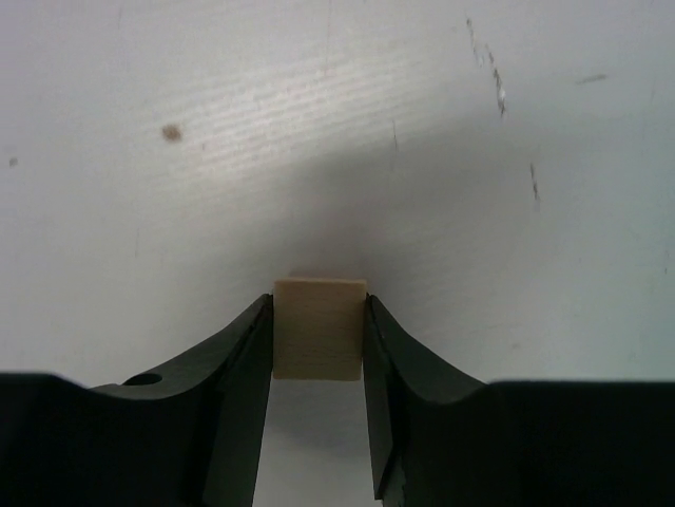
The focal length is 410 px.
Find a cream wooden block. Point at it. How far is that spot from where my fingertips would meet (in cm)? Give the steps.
Where the fingertips would meet: pixel (320, 305), depth ≈ 14.9 cm
Cream wooden block: pixel (317, 312), depth ≈ 13.3 cm
Forward = object depth - fingertip depth = 13.3 - 14.9 = -1.6 cm
Right of the fingertips ≈ 0.0 cm
Down from the fingertips ≈ 0.0 cm
Distance = √(forward² + right² + down²) = √((-1.6)² + 0.0² + 0.0²) = 1.6 cm
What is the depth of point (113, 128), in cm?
13.8
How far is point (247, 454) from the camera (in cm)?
10.1
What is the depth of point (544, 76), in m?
0.139
